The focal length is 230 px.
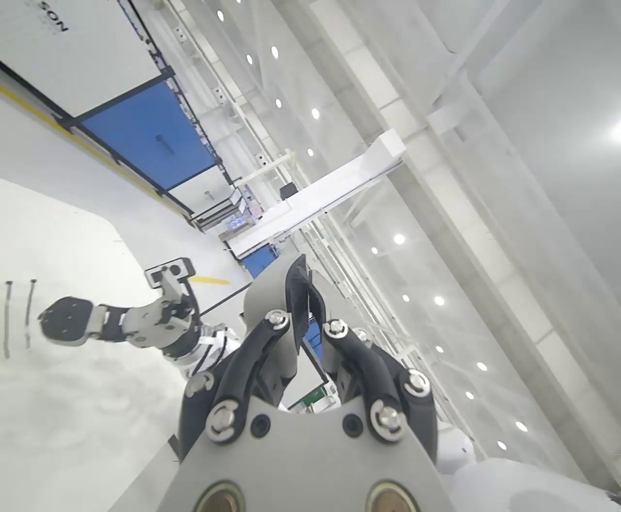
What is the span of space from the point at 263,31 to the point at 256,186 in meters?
2.505

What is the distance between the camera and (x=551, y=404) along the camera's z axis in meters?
2.771

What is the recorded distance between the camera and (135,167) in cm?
225.3

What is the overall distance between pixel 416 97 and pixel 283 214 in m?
1.977

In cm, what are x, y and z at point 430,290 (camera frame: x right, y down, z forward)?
(209.7, 34.1, 370.5)

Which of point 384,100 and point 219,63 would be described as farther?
point 219,63

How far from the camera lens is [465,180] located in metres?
2.412

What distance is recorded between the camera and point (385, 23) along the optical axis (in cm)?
222.8

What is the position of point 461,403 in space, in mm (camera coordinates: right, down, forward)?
(3148, 2697, 4383)

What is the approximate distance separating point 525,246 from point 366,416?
317.5 centimetres

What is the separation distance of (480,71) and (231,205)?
349.4cm

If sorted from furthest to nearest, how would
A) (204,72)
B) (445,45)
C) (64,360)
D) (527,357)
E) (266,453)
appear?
1. (204,72)
2. (527,357)
3. (445,45)
4. (64,360)
5. (266,453)

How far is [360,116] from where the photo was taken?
9.887 ft

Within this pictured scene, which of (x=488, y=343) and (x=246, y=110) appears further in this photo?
(x=246, y=110)

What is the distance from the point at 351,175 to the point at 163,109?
2.105 meters

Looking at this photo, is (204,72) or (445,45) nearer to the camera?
(445,45)

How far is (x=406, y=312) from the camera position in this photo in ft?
15.198

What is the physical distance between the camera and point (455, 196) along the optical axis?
8.077 ft

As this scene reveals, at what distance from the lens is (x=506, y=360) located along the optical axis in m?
3.082

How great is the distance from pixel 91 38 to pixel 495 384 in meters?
5.901

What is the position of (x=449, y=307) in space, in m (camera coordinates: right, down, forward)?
(2.303, 0.590, 3.527)

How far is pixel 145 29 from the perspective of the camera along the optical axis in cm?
140.3

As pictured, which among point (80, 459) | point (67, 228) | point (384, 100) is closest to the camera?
point (80, 459)
